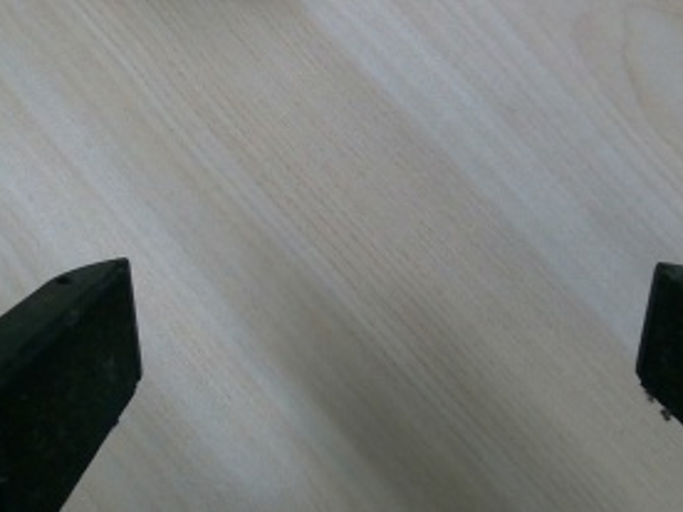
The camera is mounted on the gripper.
1. In this picture, how far from the camera is the spot at pixel (397, 243)?
The spot at pixel (397, 243) sits 14.8 cm from the camera.
2. distance camera the spot at pixel (169, 218)
The spot at pixel (169, 218) lies at roughly 15.1 cm from the camera.
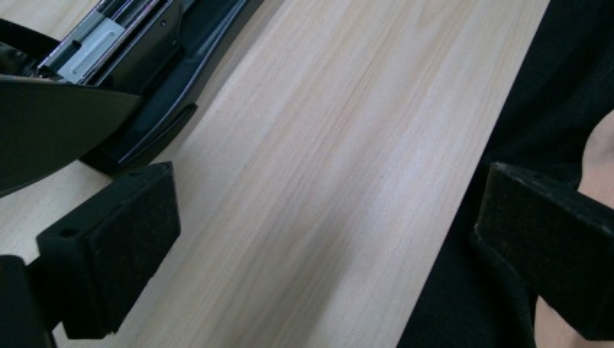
3. In this picture, how far from the camera is the spot at pixel (164, 199)?
The spot at pixel (164, 199) sits 8.5 cm from the camera.
4. distance camera the stapler at (145, 65)
The stapler at (145, 65) lies at roughly 13.0 cm from the camera.
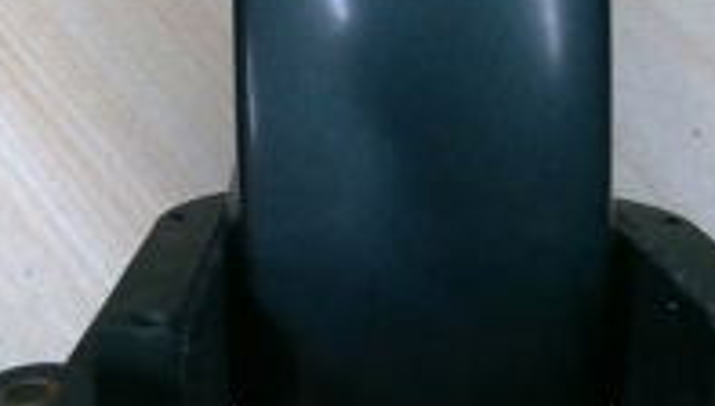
5. In this picture, how far from the camera is the spot at pixel (662, 338)?
The spot at pixel (662, 338) sits 8.4 cm from the camera.
6. distance camera the dark stapler at (415, 139)
The dark stapler at (415, 139) lies at roughly 8.5 cm from the camera.
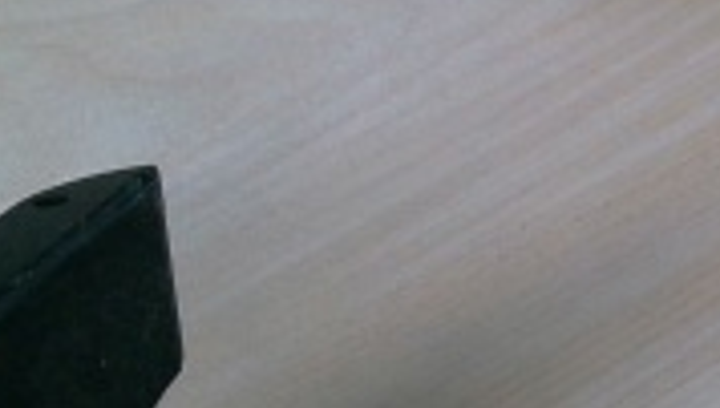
7. In this picture, how far from the camera is the spot at pixel (62, 54)?
The spot at pixel (62, 54) sits 16.4 cm from the camera.
8. distance camera the spot at pixel (131, 232)
The spot at pixel (131, 232) lies at roughly 8.7 cm from the camera.
